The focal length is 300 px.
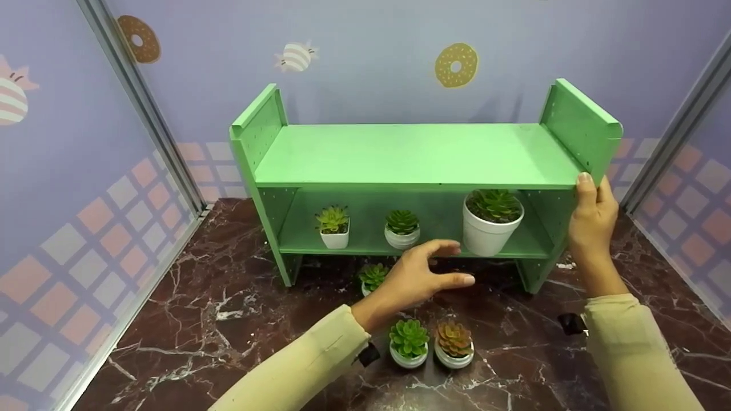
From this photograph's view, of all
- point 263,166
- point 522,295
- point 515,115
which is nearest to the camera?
point 263,166

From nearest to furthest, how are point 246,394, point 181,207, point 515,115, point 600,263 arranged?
point 246,394 < point 600,263 < point 515,115 < point 181,207

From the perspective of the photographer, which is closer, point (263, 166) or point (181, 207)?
point (263, 166)

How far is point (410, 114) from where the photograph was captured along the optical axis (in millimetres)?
695

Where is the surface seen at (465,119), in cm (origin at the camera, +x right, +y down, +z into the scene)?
(22.8, -21.5, 70.0)

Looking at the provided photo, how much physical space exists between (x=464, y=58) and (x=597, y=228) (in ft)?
1.371

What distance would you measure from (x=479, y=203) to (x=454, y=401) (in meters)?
0.307

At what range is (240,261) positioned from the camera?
693 millimetres

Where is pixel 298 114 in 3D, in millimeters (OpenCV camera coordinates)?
(-168, -232, 718)

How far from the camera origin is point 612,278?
15.22 inches

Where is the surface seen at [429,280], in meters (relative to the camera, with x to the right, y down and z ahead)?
(0.082, 0.092, 0.400)

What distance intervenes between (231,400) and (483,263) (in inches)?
20.93

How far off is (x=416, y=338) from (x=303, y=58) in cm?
58.7

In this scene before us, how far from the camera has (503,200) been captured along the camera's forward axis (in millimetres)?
463

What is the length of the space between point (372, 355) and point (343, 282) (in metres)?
0.230

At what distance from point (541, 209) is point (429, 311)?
0.296m

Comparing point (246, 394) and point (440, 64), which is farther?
point (440, 64)

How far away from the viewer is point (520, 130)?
55.0 centimetres

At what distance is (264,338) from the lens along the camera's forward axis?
54.8cm

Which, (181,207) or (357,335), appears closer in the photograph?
(357,335)

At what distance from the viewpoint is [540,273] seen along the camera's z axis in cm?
55.0

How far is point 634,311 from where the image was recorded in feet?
1.205

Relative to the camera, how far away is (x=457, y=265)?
0.660 meters
